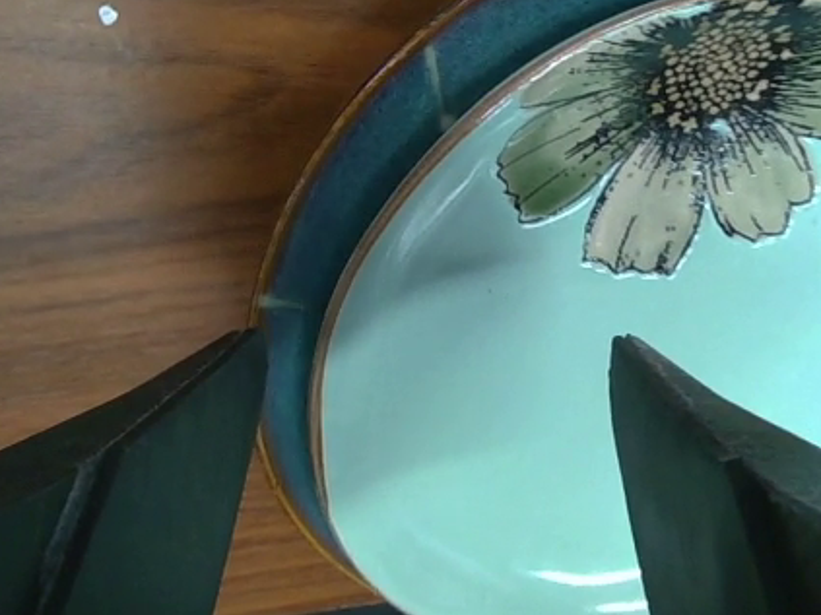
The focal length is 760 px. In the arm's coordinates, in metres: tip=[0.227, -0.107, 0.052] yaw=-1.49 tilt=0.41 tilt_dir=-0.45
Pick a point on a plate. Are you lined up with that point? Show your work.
Plate: pixel (794, 181)
Going straight down, the gripper lands at: (418, 294)
Gap right in the image ≈ 0.093 m
Gap up in the image ≈ 0.017 m
Image right, in the arm's axes = (cos(yaw), sin(yaw)) = (cos(-1.49), sin(-1.49)) = (0.081, -0.997)
Image up, in the arm's axes = (-sin(yaw), cos(yaw)) = (0.997, 0.081)
Move = gap right × image right + gap up × image up = 0.093 × (0.081, -0.997) + 0.017 × (0.997, 0.081) = (0.024, -0.091) m
New position = tip + move = (0.227, -0.107) + (0.024, -0.091) = (0.251, -0.198) m
Length of the move = √(0.024² + (-0.091)²) = 0.094 m
Lined up (within 0.02 m)? 0.094 ≥ 0.02, so no
